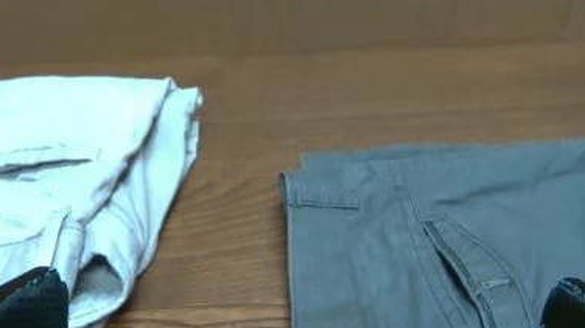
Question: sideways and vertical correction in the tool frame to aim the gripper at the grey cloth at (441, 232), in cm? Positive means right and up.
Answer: [8, -14]

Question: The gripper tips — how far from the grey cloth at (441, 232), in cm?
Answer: 25

